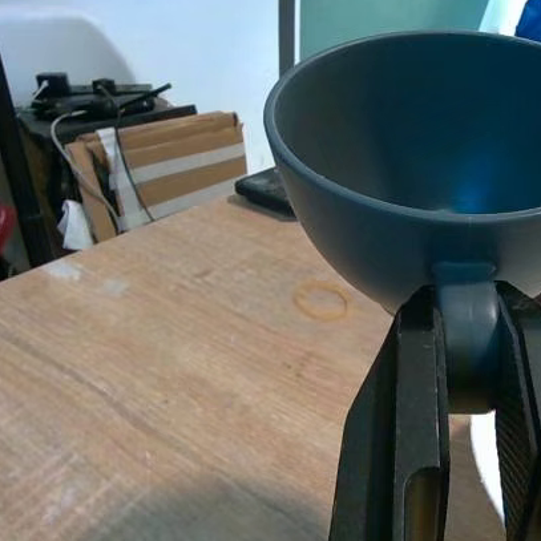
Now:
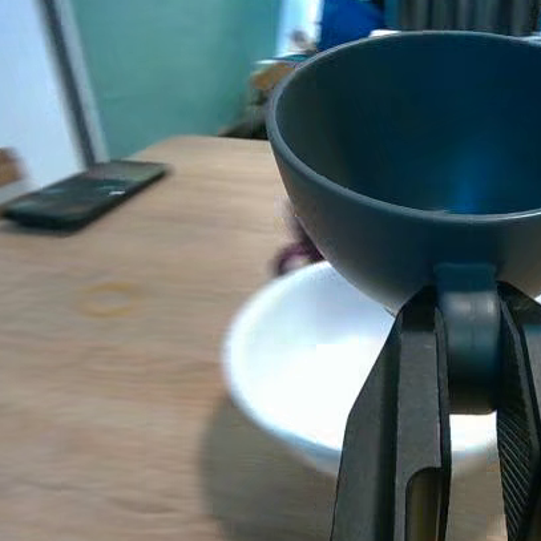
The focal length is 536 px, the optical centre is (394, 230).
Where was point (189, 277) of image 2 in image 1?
hidden
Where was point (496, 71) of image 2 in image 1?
moved
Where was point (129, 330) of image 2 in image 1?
[342, 342]
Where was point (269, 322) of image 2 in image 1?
hidden
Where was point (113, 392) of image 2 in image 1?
[327, 412]
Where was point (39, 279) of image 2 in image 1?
[262, 262]
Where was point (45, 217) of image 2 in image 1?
[271, 198]
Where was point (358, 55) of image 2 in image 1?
moved
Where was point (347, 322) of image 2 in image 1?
out of view
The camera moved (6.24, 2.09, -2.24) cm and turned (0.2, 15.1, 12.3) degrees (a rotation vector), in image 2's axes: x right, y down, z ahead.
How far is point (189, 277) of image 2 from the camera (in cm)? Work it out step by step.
Same point in image 1: hidden, so can't triangulate
Depth ≈ 37.6 cm
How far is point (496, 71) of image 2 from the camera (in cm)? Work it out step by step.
Same point in image 1: it moved, so can't triangulate
Depth ≈ 16.6 cm
